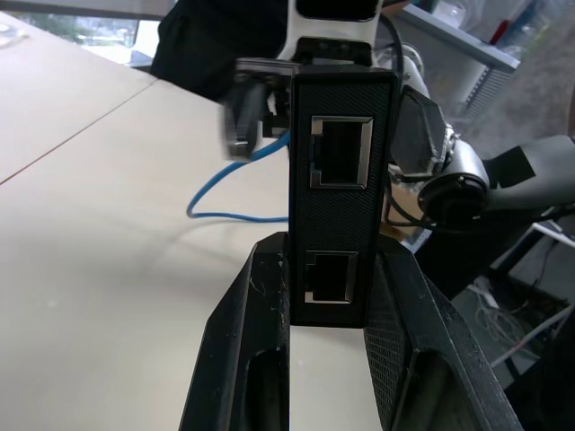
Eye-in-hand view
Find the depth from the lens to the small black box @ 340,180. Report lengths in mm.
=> 78
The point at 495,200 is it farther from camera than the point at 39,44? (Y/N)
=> N
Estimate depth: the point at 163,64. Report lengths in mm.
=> 739
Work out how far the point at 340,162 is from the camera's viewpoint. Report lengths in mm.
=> 77
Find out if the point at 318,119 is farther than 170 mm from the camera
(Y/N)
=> N
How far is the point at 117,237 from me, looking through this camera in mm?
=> 301
